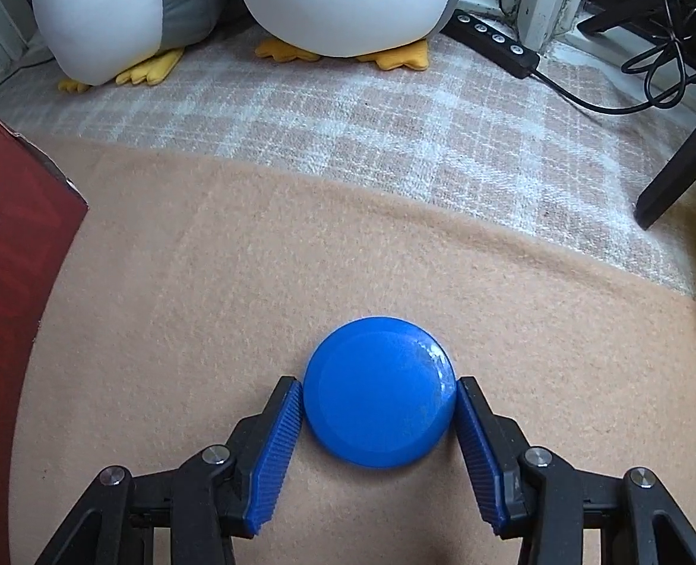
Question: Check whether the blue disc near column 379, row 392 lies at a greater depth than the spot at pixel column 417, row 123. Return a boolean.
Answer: False

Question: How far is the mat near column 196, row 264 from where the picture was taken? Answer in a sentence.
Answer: From the viewpoint of this photo, the mat near column 196, row 264 is 14.7 centimeters away.

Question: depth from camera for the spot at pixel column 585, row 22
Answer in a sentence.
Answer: The depth of the spot at pixel column 585, row 22 is 16.2 centimeters.

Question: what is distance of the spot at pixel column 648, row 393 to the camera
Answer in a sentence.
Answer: Seen from the camera, the spot at pixel column 648, row 393 lies at a depth of 11.0 centimeters.

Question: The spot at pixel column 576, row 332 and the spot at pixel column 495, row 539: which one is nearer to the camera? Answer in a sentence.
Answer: Of the spot at pixel column 576, row 332 and the spot at pixel column 495, row 539, the camera is closer to the spot at pixel column 495, row 539.

